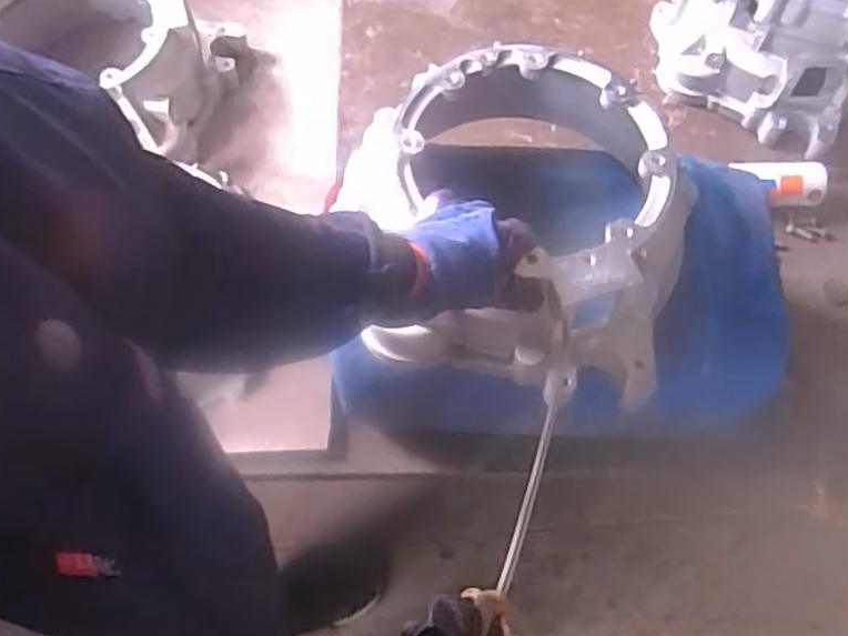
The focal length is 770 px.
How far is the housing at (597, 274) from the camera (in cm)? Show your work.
Endpoints: (520, 43), (522, 384)
Real span ~ 31.5 cm
Apparent span = sqrt((522 - 520)**2 + (384 - 43)**2) = 341 px
Distance = focal length * real span / apparent span = 770 * 31.5 / 341 = 71.1 cm
